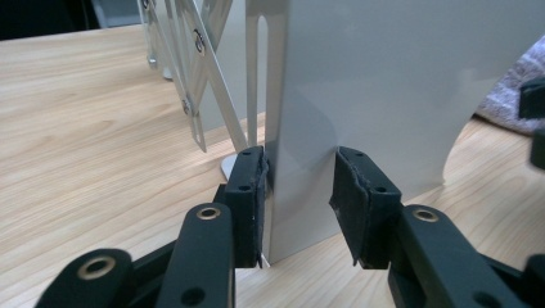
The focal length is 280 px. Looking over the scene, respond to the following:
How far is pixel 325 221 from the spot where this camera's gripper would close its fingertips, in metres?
0.043

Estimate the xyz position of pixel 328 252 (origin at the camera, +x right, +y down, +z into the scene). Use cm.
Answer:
(3.1, 5.4, 15.3)

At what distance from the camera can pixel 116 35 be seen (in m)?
0.373

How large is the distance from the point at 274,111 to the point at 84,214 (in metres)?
0.144

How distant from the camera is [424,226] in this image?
63 millimetres

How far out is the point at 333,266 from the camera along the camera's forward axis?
147mm

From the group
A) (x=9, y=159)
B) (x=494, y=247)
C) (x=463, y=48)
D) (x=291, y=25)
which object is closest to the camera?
(x=291, y=25)

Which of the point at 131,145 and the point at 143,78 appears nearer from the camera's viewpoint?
the point at 131,145

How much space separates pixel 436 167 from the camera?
17.5 cm

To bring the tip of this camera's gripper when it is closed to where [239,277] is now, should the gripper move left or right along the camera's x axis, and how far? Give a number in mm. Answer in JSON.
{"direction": "left", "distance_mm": 26}

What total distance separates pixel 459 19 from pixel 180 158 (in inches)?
6.93

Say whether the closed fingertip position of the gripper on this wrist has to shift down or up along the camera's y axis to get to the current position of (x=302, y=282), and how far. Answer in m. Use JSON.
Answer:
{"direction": "down", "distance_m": 0.057}

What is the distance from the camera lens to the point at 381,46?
0.275 feet

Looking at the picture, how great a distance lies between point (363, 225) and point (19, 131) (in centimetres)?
26.3

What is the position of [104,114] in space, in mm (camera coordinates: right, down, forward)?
(-143, -34, 236)

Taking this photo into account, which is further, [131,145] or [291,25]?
[131,145]

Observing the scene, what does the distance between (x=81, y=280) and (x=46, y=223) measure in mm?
140

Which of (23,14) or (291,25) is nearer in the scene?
(291,25)

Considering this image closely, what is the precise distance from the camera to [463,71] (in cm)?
11.4

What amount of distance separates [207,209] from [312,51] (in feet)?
0.162

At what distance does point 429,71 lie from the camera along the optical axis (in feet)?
0.330

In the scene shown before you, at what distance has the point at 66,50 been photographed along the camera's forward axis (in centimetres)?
32.8

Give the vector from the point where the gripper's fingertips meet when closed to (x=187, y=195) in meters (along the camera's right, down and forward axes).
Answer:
(-0.064, 0.019, 0.064)

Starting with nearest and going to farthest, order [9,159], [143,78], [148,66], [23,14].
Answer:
1. [9,159]
2. [143,78]
3. [148,66]
4. [23,14]

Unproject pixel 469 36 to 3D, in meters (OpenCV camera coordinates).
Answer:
(0.071, -0.042, 0.099)

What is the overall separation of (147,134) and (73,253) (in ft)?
0.335

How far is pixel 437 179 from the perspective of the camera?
0.615 feet
